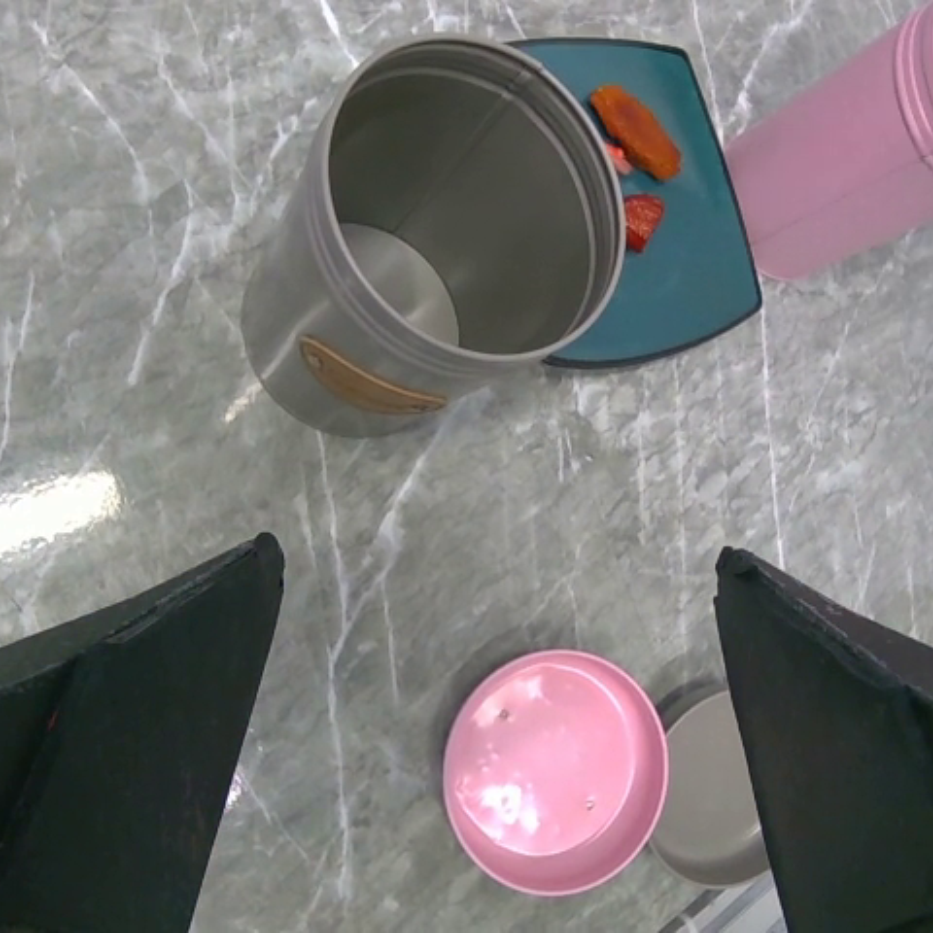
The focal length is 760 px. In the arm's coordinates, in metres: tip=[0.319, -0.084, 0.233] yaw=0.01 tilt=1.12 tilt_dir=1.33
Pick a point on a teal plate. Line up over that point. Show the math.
Teal plate: pixel (687, 290)
Where the gripper would land: (290, 584)
Gap right in the image ≈ 0.215 m
Gap up in the image ≈ 0.178 m
Image right, in the arm's axes = (cos(yaw), sin(yaw)) = (cos(0.01), sin(0.01)) = (1.000, 0.010)
Image up, in the arm's axes = (-sin(yaw), cos(yaw)) = (-0.010, 1.000)
Move = gap right × image right + gap up × image up = 0.215 × (1.000, 0.010) + 0.178 × (-0.010, 1.000) = (0.213, 0.180) m
New position = tip + move = (0.319, -0.084) + (0.213, 0.180) = (0.532, 0.096) m
Length of the move = √(0.213² + 0.180²) = 0.279 m
Lined up already (within 0.02 m)? 0.279 ≥ 0.02, so no
